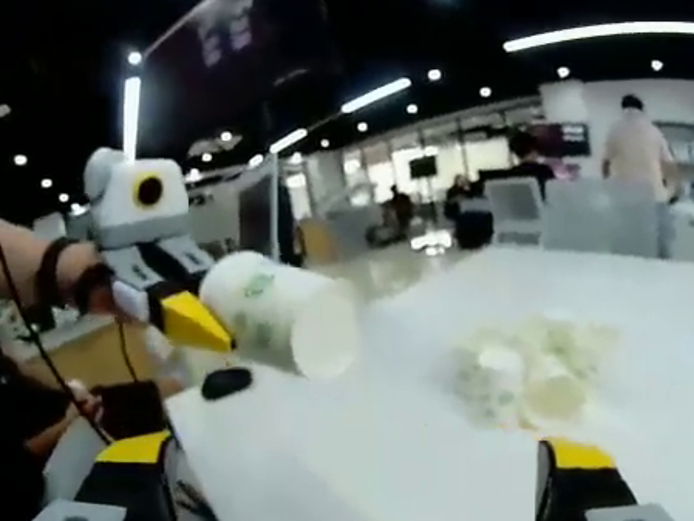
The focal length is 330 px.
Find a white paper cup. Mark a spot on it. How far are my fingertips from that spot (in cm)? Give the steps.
Where the fingertips would meet: pixel (381, 432), depth ≈ 12.8 cm
White paper cup: pixel (291, 316), depth ≈ 14.9 cm
Forward = object depth - fingertip depth = 14.9 - 12.8 = 2.1 cm
Right of the fingertips ≈ -4.0 cm
Down from the fingertips ≈ -4.7 cm
Straight-line distance = √(forward² + right² + down²) = √(2.1² + (-4.0)² + (-4.7)²) = 6.5 cm
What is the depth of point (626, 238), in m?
0.794
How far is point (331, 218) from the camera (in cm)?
554.0
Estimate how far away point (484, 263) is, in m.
1.021
